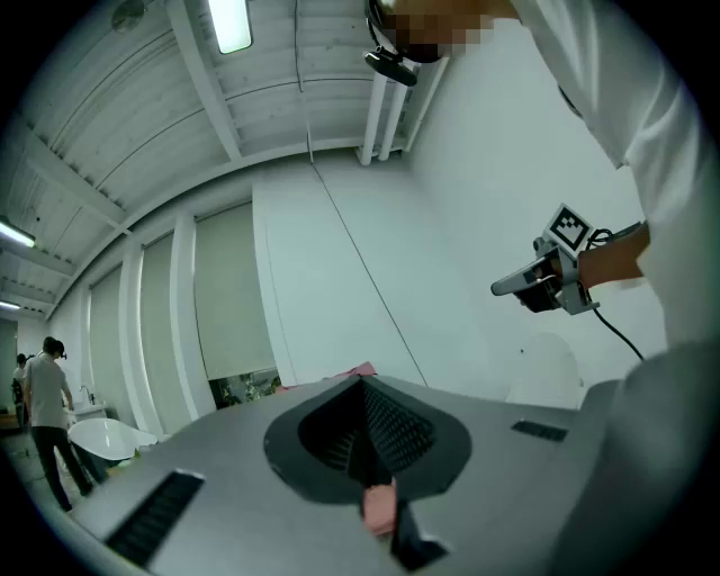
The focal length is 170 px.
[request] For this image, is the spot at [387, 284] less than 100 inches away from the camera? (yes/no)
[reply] yes
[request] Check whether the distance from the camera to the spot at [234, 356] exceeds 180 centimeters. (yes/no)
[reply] no
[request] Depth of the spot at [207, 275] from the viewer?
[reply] 131 centimeters
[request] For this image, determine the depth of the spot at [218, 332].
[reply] 122 centimeters
